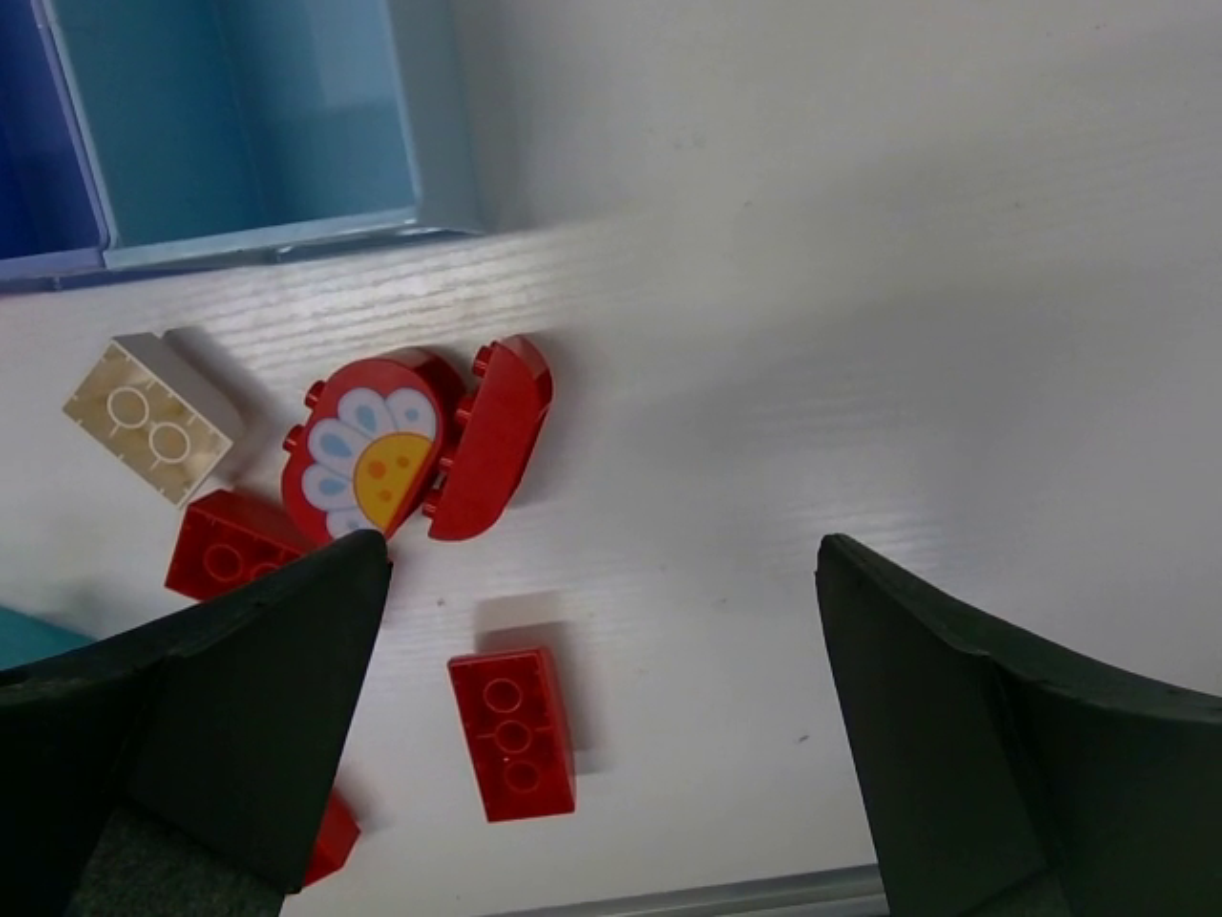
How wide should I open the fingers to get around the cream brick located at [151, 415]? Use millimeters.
46 millimeters
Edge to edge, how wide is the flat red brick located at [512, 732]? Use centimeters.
3.4 centimeters
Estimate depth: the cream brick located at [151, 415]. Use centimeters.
23.1 centimeters
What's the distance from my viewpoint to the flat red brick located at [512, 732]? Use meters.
0.256 meters
